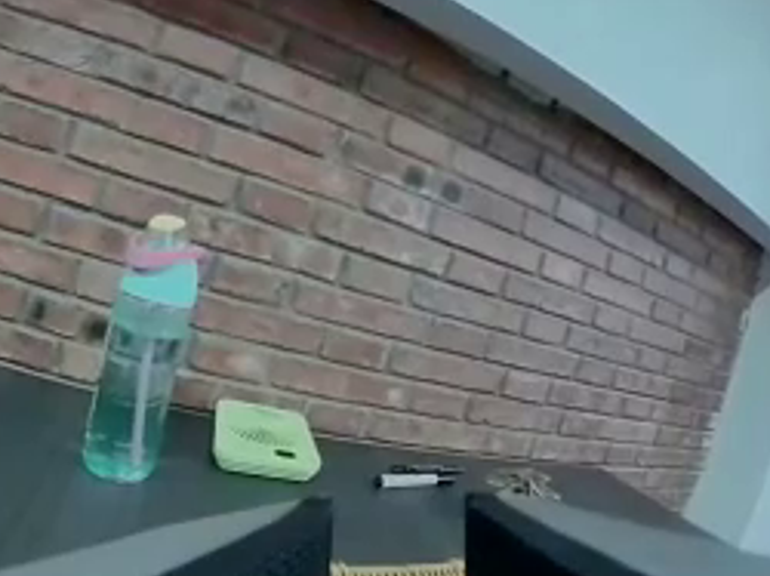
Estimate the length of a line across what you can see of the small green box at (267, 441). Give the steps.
Actual span ≈ 13.8 cm
Endpoints: (212, 433), (319, 449)
Apparent span = sqrt((319 - 212)^2 + (449 - 433)^2) = 108 px
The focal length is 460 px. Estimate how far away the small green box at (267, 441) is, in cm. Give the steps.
Depth = focal length * actual span / apparent span = 460 * 13.8 / 108 = 58.8 cm
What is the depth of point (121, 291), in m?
0.404
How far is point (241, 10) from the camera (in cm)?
60.7
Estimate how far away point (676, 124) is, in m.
0.802
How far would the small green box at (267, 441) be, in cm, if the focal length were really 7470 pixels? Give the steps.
Depth = focal length * actual span / apparent span = 7470 * 13.8 / 108 = 954.5 cm
